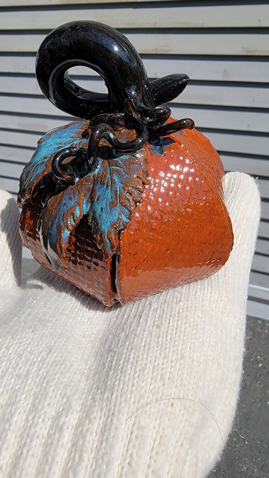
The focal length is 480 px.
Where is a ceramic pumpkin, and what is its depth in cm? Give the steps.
Pixel: (121, 176)
Opposite edges: (75, 21), (153, 293)
Span in pixels = √((153 − 75)² + (293 − 21)²) = 283 px
Real span ≈ 12.3 cm
Depth = focal length × real span / span in pixels = 480 × 12.3 / 283 = 20.9 cm
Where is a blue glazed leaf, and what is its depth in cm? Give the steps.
Pixel: (116, 197)
Opposite edges: (104, 258), (132, 153)
Span in pixels = √((132 − 104)² + (258 − 153)²) = 109 px
Real span ≈ 4.5 cm
Depth = focal length × real span / span in pixels = 480 × 4.5 / 109 = 19.8 cm
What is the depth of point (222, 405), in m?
0.205
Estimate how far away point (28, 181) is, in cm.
22.0
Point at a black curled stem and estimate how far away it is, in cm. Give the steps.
Pixel: (119, 84)
Opposite edges: (47, 35), (154, 137)
Span in pixels = √((154 − 47)² + (137 − 35)²) = 148 px
Real span ≈ 6.3 cm
Depth = focal length × real span / span in pixels = 480 × 6.3 / 148 = 20.4 cm
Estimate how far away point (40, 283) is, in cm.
26.0
